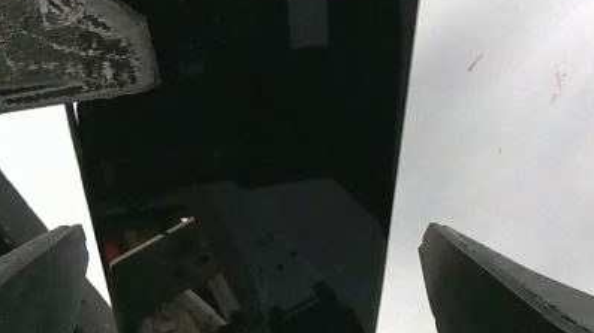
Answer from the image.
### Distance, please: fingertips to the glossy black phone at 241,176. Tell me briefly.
The glossy black phone at 241,176 is located 0.025 m from the end effector's fingertips.

